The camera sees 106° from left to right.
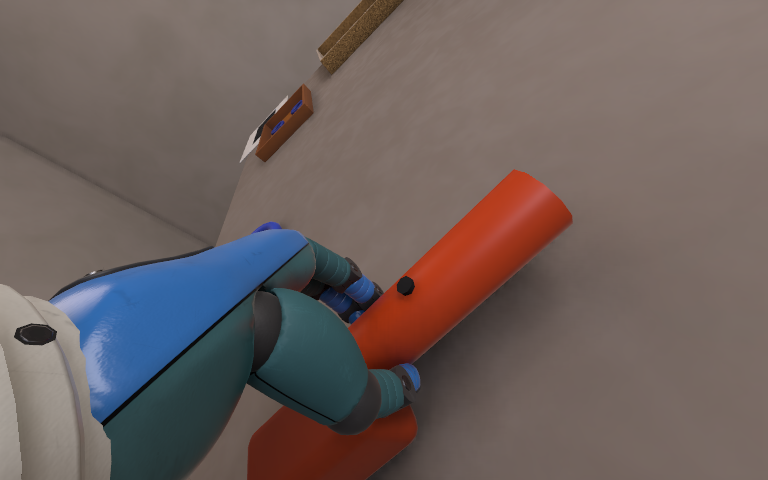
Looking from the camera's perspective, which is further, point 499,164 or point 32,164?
point 32,164

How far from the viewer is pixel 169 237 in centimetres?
239.4

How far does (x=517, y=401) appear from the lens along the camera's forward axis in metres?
0.144

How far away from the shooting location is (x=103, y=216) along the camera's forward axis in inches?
81.28

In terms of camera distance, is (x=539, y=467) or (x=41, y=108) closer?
(x=539, y=467)

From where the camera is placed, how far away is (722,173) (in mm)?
142

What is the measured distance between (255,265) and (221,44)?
92.95 inches

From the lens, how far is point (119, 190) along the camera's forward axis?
2.226 metres

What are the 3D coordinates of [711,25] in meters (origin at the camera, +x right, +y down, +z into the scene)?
(0.211, -0.138, 0.188)

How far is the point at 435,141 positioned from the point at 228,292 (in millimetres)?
294

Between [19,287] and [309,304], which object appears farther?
[19,287]

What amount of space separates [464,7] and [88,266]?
241.5cm

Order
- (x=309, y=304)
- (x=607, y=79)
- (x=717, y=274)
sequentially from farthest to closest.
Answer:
(x=607, y=79), (x=717, y=274), (x=309, y=304)

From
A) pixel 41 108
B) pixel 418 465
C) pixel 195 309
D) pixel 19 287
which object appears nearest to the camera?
pixel 195 309

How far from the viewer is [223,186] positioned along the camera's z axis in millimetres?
2383

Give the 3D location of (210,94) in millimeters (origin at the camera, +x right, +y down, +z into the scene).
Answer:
(-1182, -991, 1983)

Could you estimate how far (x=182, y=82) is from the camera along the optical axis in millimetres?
1910

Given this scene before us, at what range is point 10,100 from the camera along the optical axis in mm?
1777

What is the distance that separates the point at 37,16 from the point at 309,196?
2397mm

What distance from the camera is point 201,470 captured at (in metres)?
0.269

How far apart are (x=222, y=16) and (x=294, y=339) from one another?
2.371m

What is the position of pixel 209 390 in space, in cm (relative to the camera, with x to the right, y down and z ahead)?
(-3.4, 3.0, 5.7)

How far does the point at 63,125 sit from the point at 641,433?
295.9 centimetres
